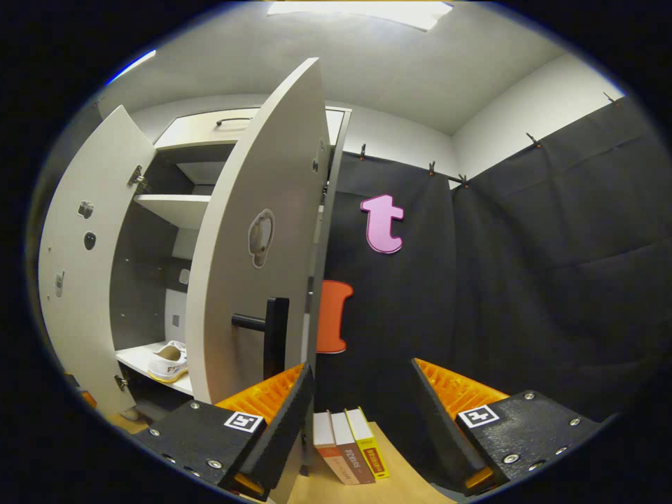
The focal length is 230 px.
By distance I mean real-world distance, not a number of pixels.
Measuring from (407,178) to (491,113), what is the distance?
130.9cm

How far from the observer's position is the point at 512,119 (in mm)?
958

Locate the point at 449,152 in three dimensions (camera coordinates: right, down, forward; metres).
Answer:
(0.992, -1.022, 1.638)

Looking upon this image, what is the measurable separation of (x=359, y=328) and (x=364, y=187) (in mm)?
666

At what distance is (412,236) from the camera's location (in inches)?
35.00

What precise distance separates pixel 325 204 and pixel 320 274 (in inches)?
5.31

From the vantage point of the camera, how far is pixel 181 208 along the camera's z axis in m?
0.447

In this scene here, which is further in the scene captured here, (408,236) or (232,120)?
(408,236)

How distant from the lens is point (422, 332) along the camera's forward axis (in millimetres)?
760

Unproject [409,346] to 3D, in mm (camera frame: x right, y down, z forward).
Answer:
(270, 404, 744)

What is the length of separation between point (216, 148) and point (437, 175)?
1.014 m

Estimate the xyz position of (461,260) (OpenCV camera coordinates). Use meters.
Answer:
(0.545, 0.041, 0.865)

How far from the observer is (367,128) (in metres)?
1.630

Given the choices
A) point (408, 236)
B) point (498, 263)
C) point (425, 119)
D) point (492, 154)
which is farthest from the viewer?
point (425, 119)

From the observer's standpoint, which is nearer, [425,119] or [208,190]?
[208,190]

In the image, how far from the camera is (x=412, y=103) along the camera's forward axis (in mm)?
1502

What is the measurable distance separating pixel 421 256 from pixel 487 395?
849mm

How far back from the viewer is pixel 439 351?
0.729 m

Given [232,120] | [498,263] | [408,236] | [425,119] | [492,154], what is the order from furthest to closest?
[425,119] > [492,154] > [408,236] > [498,263] > [232,120]

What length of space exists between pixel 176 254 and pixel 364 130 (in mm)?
1714

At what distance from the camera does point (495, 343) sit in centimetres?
57.4

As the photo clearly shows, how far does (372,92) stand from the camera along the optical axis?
1.477 m

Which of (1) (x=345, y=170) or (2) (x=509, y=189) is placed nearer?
(2) (x=509, y=189)
